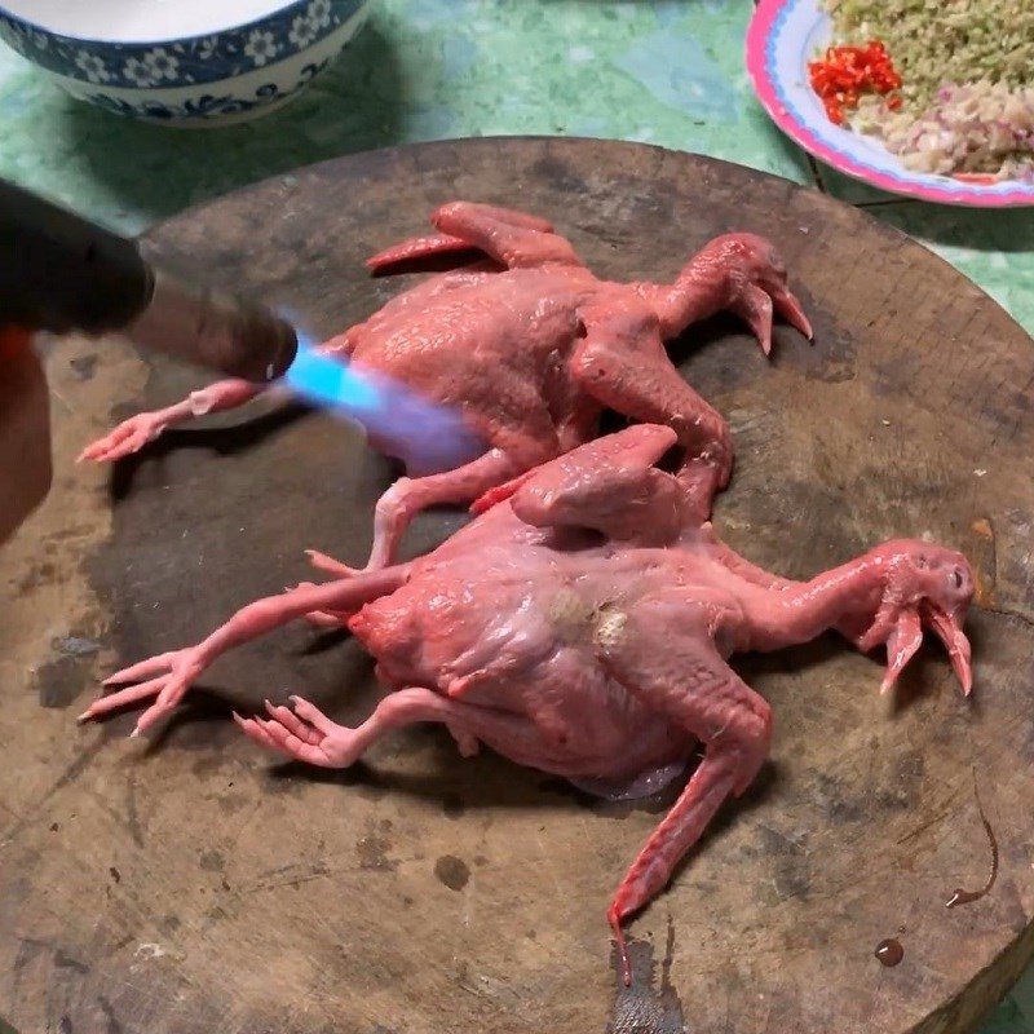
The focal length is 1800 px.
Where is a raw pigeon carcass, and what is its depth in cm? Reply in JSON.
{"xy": [584, 637], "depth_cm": 55.7}
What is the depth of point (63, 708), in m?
0.588
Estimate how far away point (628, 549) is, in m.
0.577
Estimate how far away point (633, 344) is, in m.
0.626
